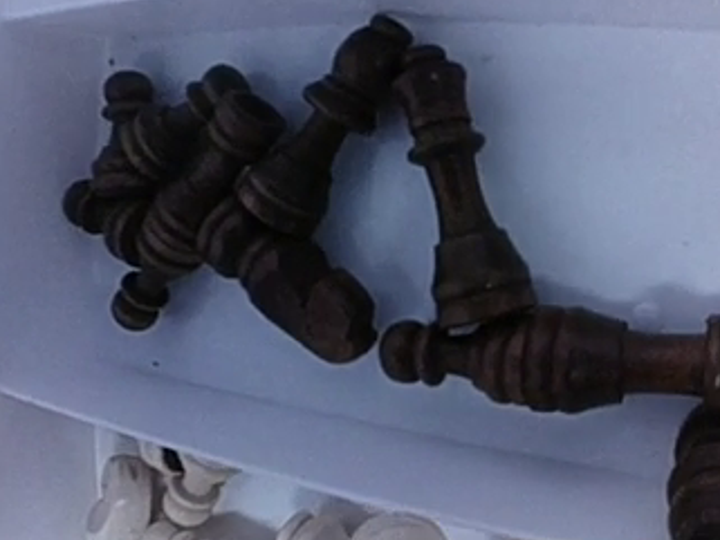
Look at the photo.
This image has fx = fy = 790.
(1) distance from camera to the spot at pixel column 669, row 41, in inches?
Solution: About 4.8 inches
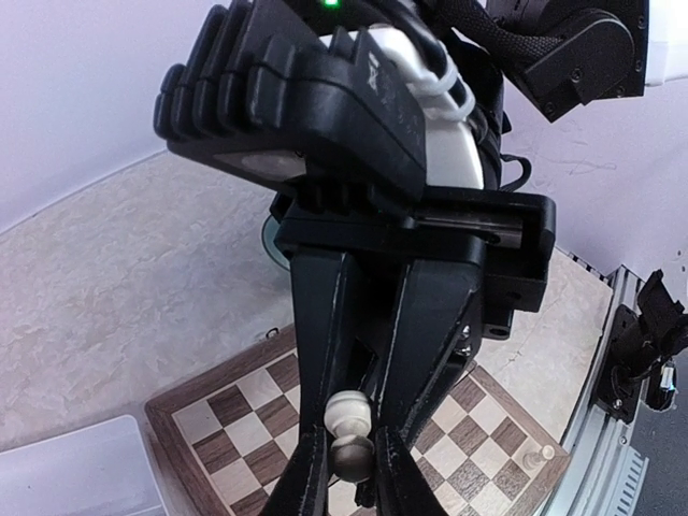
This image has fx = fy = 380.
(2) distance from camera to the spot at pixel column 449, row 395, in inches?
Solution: About 13.0 inches
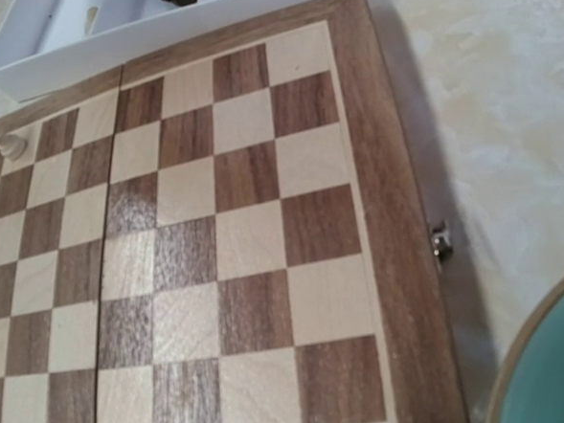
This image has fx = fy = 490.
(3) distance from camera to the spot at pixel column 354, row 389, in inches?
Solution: About 6.4 inches
